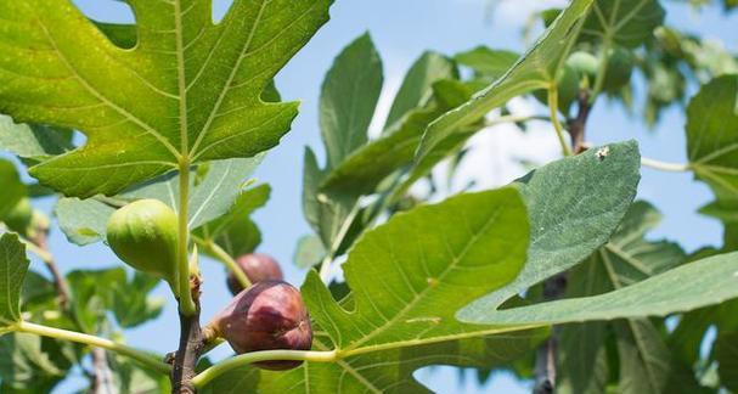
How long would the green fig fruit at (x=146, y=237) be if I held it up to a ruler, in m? roughly 0.049 metres
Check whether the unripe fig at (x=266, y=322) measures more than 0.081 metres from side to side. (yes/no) no
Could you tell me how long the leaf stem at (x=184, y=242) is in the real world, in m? roughly 0.078 metres
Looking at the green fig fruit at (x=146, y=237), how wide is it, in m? roughly 0.034 metres
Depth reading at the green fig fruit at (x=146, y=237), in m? roughly 0.727 metres
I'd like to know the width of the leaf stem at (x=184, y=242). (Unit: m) roughly 0.005 metres
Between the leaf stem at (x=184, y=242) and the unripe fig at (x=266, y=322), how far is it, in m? roughly 0.058 metres
